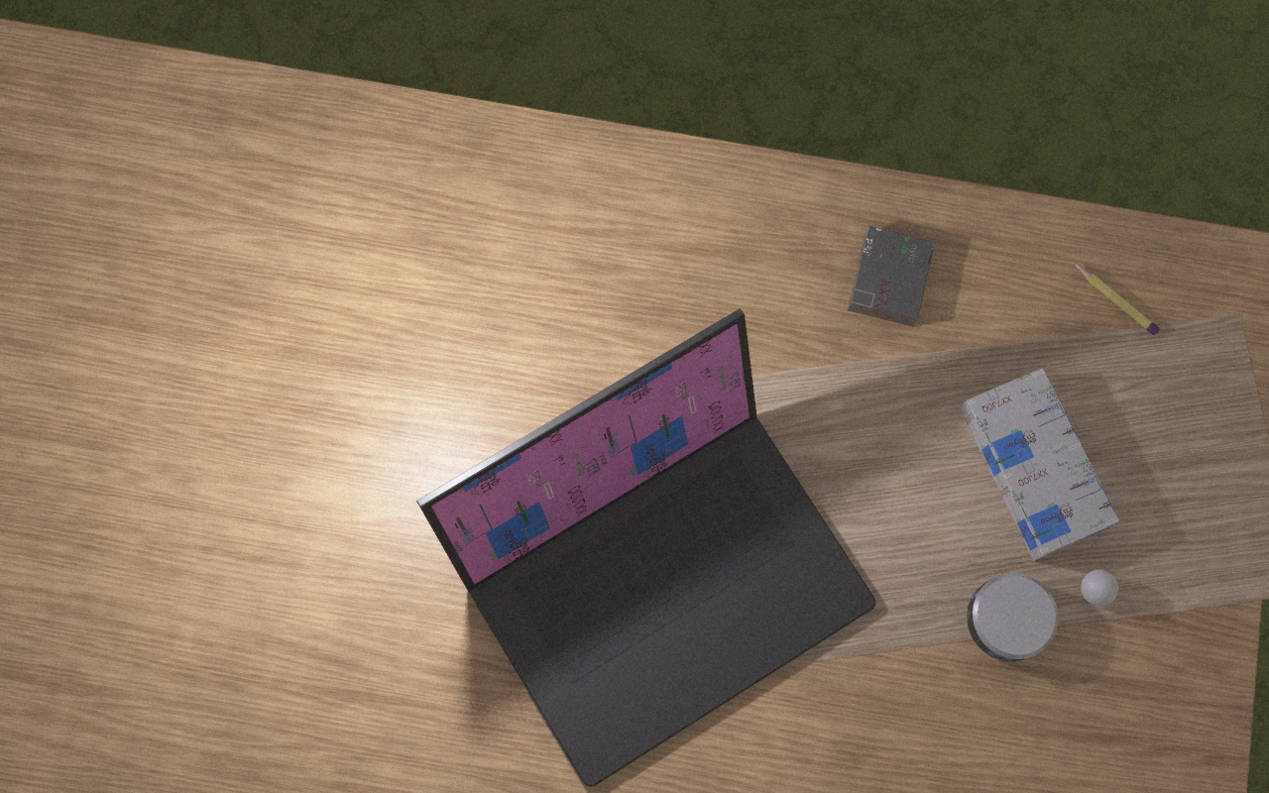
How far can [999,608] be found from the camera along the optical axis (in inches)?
65.72

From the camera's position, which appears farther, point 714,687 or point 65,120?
point 65,120

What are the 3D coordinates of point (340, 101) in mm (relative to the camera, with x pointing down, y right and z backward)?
(-315, -314, -1812)

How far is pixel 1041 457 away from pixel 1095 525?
8.5 centimetres

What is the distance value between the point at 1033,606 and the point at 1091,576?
2.70 inches

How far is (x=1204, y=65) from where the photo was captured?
2.547 meters

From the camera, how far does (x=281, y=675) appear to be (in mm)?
1667

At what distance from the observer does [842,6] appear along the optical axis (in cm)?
255.2

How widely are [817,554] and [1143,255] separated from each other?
0.482 metres

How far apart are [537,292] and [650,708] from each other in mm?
443

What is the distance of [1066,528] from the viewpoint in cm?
168.8

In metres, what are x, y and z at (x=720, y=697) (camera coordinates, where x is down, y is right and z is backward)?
(0.295, 0.084, -1.663)

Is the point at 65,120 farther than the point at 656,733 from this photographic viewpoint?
Yes

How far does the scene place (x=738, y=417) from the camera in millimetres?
1708

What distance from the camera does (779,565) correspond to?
1696 millimetres

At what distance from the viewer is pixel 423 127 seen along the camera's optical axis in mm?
1808
